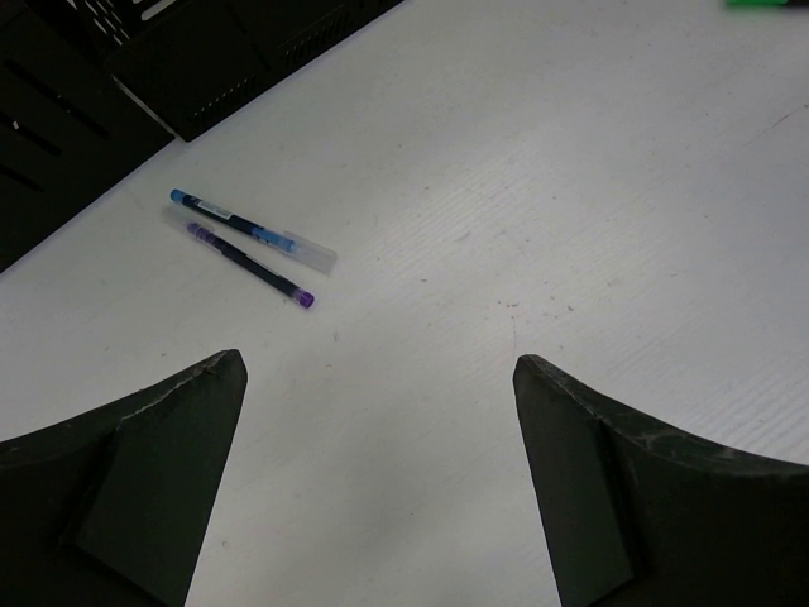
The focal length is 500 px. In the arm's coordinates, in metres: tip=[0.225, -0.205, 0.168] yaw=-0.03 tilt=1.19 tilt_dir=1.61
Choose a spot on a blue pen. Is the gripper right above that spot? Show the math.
Blue pen: pixel (296, 247)
Spot straight below the gripper: (435, 411)
Gap right in the picture ≈ -0.091 m
Gap up in the picture ≈ 0.110 m
Picture right, in the arm's axes = (cos(yaw), sin(yaw)) = (cos(-0.03), sin(-0.03)) = (1.000, -0.030)
Picture up, in the arm's axes = (-sin(yaw), cos(yaw)) = (0.030, 1.000)
Move = gap right · picture right + gap up · picture up = -0.091 · (1.000, -0.030) + 0.110 · (0.030, 1.000) = (-0.088, 0.113) m
New position = tip + move = (0.225, -0.205) + (-0.088, 0.113) = (0.137, -0.092) m
Length of the move = √((-0.088)² + 0.113²) = 0.143 m
Lined up (within 0.02 m)? 0.143 ≥ 0.02, so no
